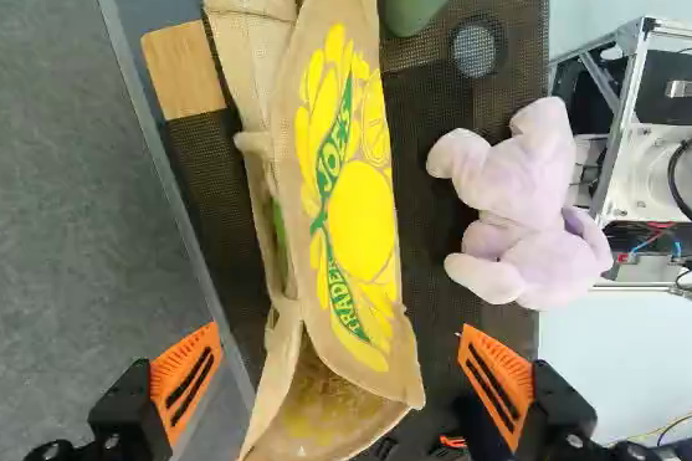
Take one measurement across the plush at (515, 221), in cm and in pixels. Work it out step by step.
Physical size: about 23.8 cm
Opposite edges: (491, 146), (543, 308)
Size in the image = sqrt((543 - 491)^2 + (308 - 146)^2) = 170 px
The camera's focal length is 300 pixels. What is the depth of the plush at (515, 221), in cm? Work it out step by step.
Depth = focal length * physical size / size in the image = 300 * 23.8 / 170 = 42.0 cm
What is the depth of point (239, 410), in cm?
61.6
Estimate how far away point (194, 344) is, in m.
0.15
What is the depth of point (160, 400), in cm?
12.0
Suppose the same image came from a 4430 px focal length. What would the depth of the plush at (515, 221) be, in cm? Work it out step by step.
Depth = focal length * physical size / size in the image = 4430 * 23.8 / 170 = 620.2 cm
